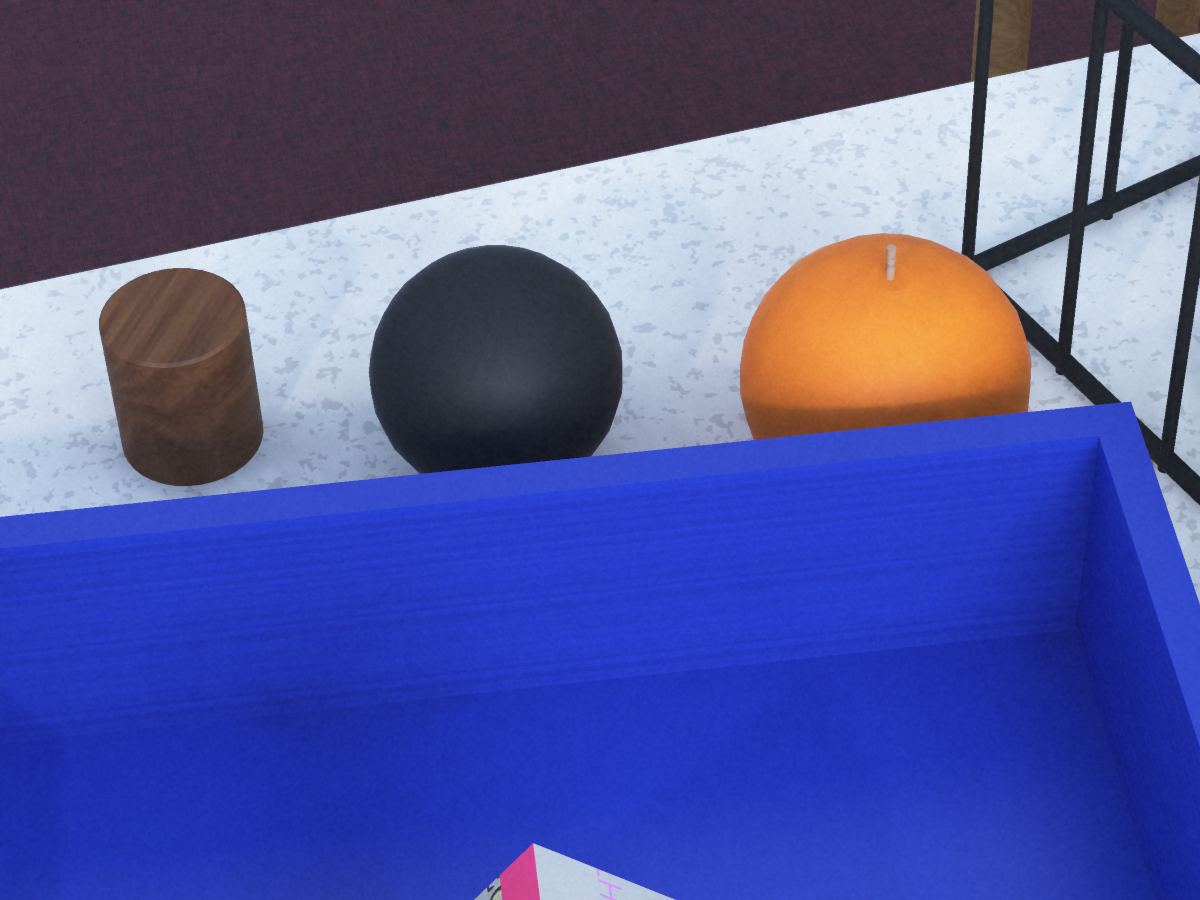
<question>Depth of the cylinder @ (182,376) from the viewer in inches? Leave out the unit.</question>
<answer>32.4</answer>
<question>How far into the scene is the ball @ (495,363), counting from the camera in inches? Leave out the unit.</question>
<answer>31.4</answer>
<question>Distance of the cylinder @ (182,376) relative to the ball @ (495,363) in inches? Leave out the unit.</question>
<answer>3.5</answer>
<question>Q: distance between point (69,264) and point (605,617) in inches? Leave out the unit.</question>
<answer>50.5</answer>
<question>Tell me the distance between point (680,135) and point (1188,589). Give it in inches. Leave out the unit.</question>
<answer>54.5</answer>
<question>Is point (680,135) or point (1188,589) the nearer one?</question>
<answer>point (1188,589)</answer>
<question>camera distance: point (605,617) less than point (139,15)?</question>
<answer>Yes.</answer>
